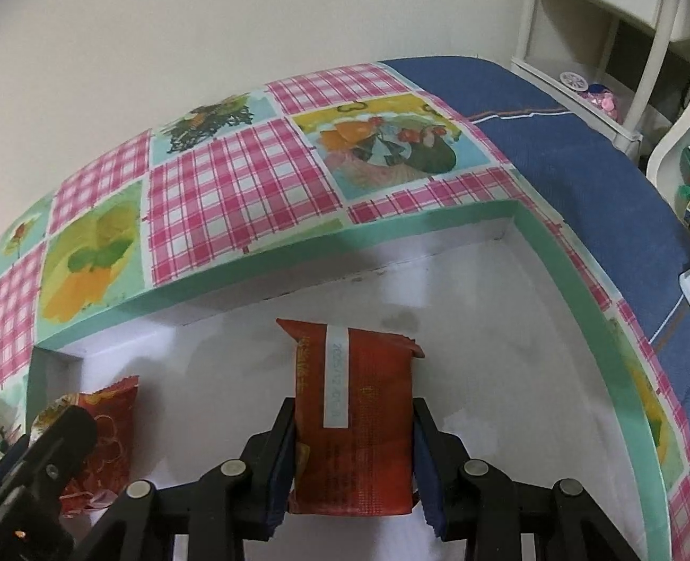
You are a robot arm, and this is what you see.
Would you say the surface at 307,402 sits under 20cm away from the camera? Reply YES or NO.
YES
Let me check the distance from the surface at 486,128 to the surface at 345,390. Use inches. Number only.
9.7
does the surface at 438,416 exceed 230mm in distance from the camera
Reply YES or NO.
NO
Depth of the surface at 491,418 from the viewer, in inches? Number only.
4.8
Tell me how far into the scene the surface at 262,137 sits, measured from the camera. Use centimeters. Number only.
23.5
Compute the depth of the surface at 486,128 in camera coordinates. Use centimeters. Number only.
23.9
